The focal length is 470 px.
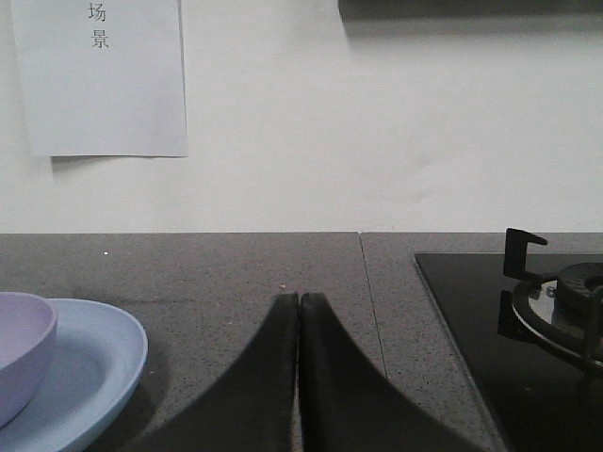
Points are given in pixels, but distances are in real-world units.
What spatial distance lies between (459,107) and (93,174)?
1.729ft

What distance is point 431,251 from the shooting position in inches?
23.42

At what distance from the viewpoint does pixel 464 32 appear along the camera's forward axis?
614 millimetres

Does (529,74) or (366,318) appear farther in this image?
(529,74)

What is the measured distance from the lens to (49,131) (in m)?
0.652

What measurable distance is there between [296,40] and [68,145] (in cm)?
35.1

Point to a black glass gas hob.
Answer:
[472, 330]

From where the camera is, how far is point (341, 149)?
65.9 cm

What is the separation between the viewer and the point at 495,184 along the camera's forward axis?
66.1cm

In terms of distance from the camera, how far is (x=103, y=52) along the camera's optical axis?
0.624 metres

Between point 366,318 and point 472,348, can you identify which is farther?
point 366,318

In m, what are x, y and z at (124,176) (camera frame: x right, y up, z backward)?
(-0.261, 0.053, -0.680)

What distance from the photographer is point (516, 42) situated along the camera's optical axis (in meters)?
0.615

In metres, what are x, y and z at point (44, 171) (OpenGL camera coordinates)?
(-0.377, 0.060, -0.682)

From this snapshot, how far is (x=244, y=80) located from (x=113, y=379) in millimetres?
437

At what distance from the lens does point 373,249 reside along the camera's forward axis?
606 millimetres

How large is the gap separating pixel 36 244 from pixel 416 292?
537mm

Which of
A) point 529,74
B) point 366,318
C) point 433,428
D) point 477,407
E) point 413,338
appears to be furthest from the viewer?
point 529,74
